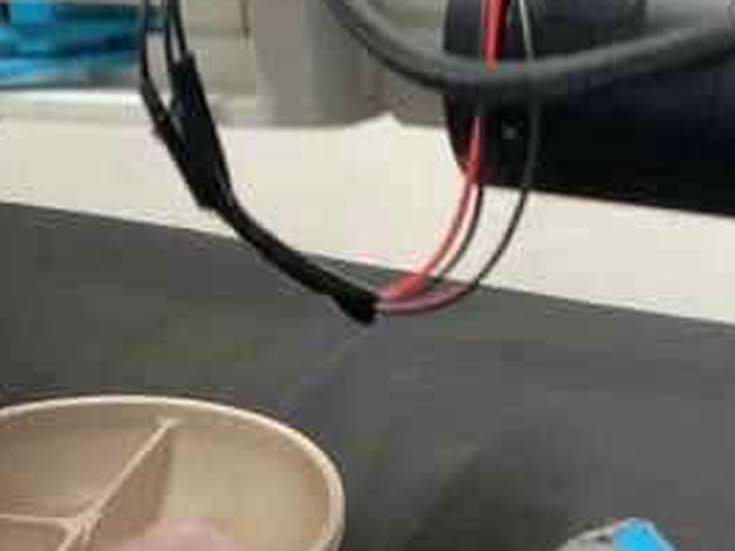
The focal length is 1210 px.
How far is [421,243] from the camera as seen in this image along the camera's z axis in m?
0.768

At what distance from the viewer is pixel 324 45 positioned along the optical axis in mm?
280

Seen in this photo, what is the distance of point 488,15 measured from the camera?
0.878 ft

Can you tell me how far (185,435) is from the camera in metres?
0.461

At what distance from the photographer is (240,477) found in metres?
0.449
